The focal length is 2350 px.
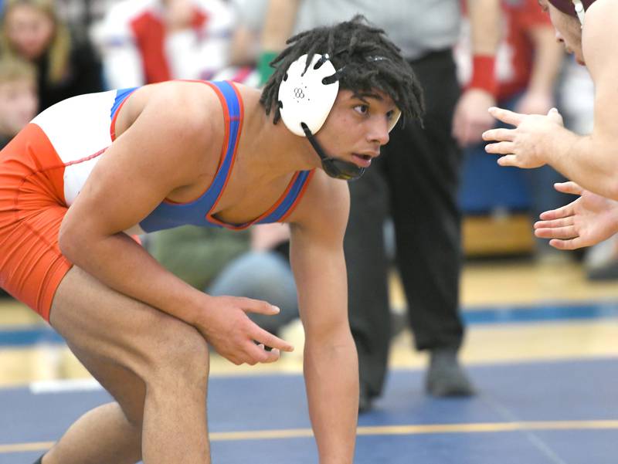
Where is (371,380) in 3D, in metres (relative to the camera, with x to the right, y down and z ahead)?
(0.22, 0.53, 8.39)

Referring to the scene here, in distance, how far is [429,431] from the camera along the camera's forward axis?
779 centimetres

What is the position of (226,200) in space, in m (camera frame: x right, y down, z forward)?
(-0.20, -0.08, 5.68)

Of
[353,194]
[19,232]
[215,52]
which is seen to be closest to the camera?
[19,232]

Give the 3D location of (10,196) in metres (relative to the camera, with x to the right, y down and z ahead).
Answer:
(-0.74, -0.09, 5.83)

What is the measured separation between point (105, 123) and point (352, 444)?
1014mm

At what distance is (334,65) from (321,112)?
112 millimetres

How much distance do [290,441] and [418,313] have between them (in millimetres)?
1526

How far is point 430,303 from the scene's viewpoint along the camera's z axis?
29.3 feet

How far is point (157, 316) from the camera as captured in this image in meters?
5.41

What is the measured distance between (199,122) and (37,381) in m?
4.78

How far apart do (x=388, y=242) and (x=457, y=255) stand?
5.10 meters

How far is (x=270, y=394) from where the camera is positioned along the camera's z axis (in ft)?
29.8

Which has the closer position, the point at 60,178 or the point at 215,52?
the point at 60,178

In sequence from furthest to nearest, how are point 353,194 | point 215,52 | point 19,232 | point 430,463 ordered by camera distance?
point 215,52 > point 353,194 > point 430,463 > point 19,232

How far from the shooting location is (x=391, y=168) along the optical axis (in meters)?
8.73

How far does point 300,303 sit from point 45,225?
2.37 ft

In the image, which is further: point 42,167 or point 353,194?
point 353,194

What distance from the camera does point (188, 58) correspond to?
13727 millimetres

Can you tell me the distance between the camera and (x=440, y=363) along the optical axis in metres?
8.91

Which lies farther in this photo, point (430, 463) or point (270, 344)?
point (430, 463)

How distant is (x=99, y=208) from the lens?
532 cm

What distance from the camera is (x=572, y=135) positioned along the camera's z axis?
16.8 ft
